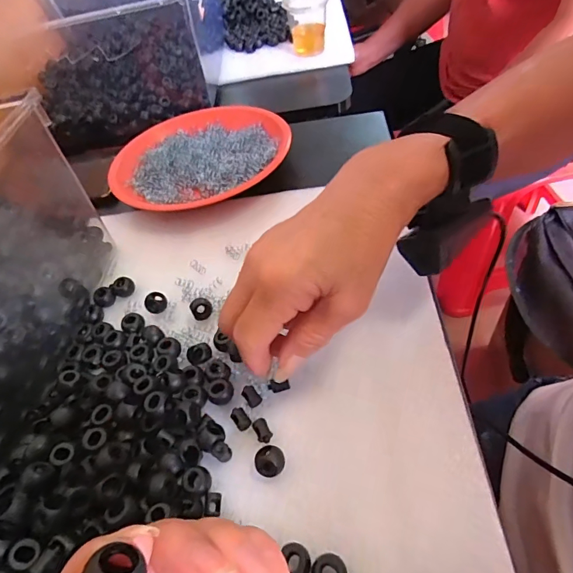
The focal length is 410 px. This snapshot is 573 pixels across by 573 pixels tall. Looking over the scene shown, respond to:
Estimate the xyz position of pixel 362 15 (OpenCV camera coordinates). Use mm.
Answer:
(264, -939, 1428)

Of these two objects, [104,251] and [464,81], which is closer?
[104,251]

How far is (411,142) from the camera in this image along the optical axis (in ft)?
0.80

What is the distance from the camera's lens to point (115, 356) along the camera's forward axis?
0.31 meters

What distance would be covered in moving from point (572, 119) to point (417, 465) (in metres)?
0.24

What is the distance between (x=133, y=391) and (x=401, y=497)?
180 mm

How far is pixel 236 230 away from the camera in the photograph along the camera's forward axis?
1.255 ft

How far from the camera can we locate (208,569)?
13.0 centimetres

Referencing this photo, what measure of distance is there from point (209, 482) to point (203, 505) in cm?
1.4

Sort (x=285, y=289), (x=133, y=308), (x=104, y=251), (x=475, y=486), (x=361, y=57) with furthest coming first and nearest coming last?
(x=361, y=57) → (x=104, y=251) → (x=133, y=308) → (x=475, y=486) → (x=285, y=289)

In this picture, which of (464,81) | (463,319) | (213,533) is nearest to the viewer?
(213,533)

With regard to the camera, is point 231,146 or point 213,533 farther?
point 231,146

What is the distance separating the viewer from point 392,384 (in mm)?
282

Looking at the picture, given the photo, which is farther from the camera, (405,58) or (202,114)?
(405,58)

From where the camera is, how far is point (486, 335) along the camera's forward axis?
1.13m

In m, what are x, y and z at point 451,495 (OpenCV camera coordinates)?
(0.093, 0.118, 0.233)

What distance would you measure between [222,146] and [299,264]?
0.31 meters

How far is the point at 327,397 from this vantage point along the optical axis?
283mm

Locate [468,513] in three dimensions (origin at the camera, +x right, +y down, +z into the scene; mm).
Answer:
(100, 124, 226)

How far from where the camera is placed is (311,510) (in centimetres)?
23.7

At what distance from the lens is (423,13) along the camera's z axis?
3.137 feet

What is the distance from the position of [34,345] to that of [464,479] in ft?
0.99

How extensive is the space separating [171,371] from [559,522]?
309 millimetres
